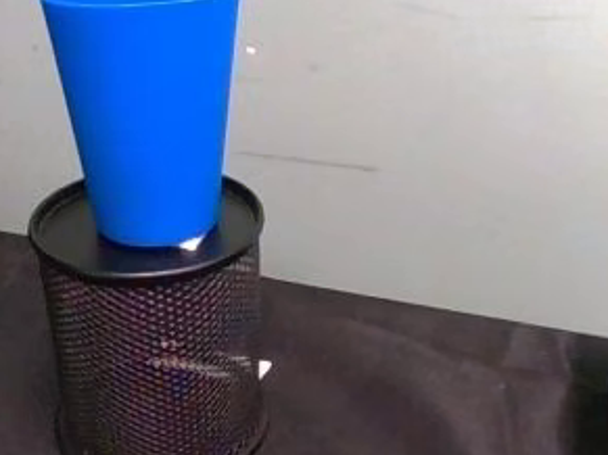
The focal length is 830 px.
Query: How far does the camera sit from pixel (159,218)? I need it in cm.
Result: 26.9
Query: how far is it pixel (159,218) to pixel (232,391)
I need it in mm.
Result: 73
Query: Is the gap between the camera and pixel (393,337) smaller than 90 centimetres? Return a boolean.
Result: True
